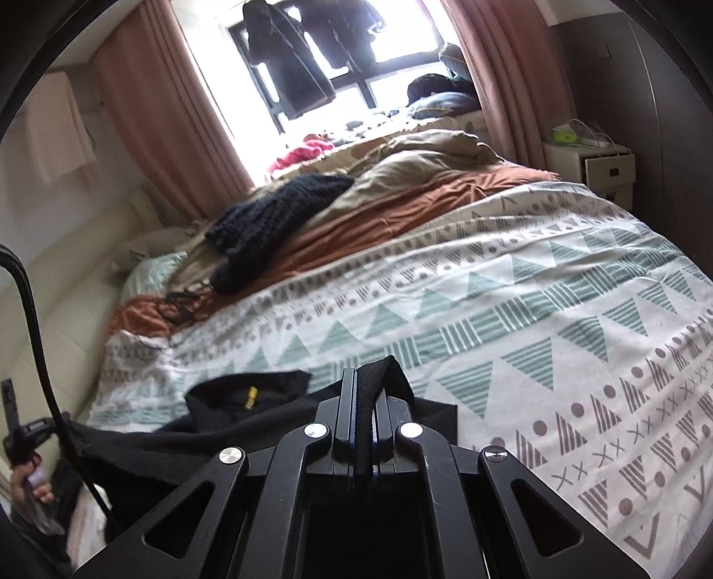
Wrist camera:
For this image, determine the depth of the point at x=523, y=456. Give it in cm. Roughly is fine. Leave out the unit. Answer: 21
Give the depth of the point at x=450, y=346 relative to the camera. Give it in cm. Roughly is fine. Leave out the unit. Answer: 36
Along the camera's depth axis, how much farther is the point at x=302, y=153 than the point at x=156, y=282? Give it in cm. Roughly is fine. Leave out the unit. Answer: 52
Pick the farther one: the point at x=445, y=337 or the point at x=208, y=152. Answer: point at x=208, y=152
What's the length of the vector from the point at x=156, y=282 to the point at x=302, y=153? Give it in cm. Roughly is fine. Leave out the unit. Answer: 103
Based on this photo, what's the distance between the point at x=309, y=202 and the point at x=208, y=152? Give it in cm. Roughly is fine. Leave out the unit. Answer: 82
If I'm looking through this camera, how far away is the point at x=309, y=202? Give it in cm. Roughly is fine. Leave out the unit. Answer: 82
